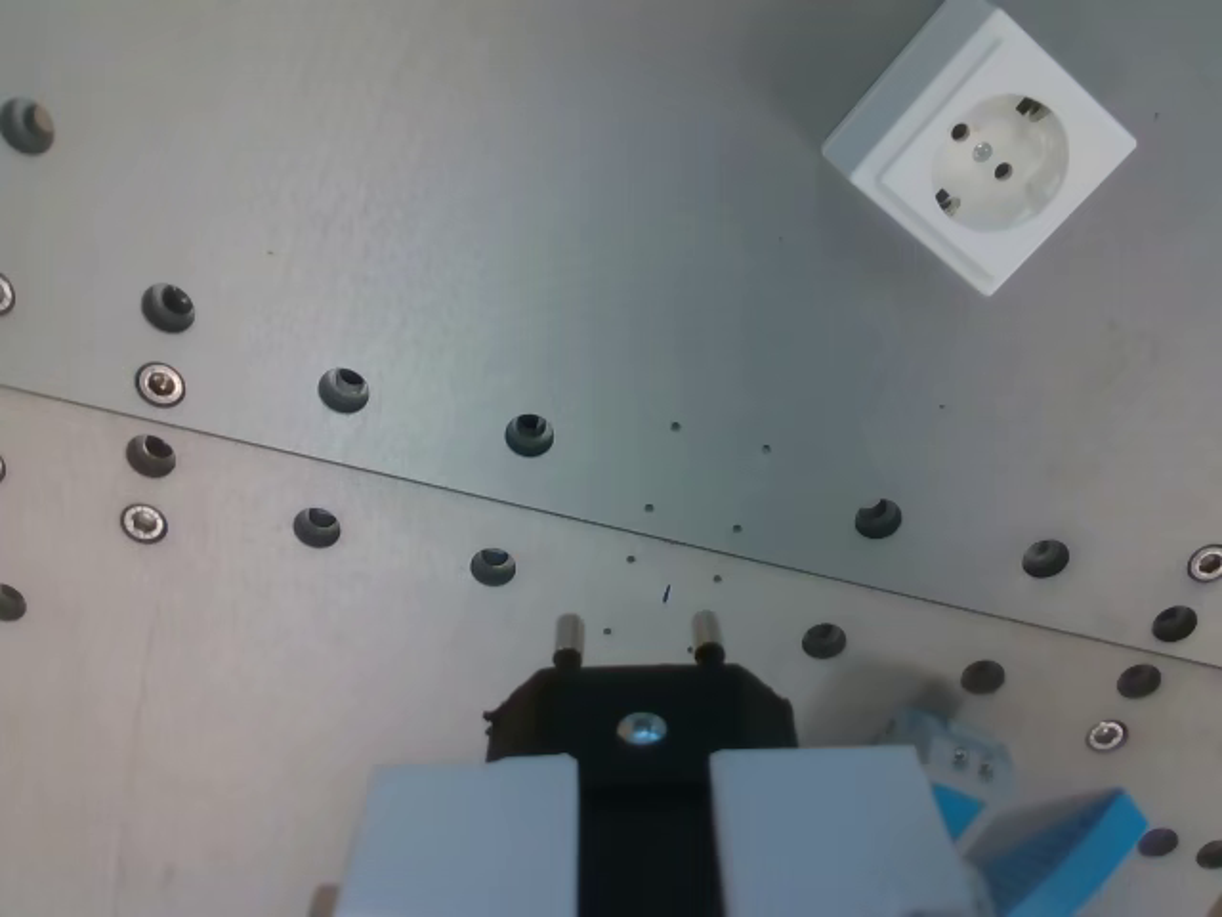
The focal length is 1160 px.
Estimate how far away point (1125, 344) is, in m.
0.417
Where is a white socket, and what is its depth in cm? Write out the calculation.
Pixel: (974, 142)
Edges: (892, 63), (1059, 223)
Size in pixels = sqrt((1059 - 892)**2 + (223 - 63)**2) = 231 px
Real size ~ 7.4 cm
Depth = focal length * real size / size in pixels = 1160 * 7.4 / 231 = 37.2 cm
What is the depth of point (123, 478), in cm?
44.9
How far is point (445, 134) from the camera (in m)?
0.385
